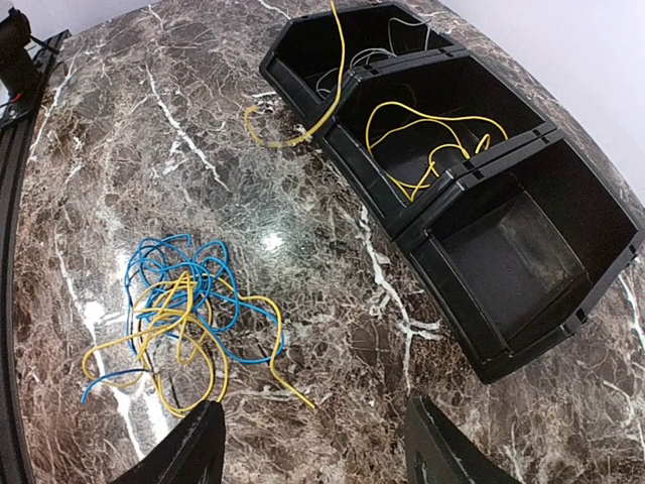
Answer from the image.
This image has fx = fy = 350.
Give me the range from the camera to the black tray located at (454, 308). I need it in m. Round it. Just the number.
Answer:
0.21
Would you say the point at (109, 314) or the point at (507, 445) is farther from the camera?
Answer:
point at (109, 314)
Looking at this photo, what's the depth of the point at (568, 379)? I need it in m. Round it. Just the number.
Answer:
0.21
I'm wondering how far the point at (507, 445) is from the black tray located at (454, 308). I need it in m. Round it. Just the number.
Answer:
0.12
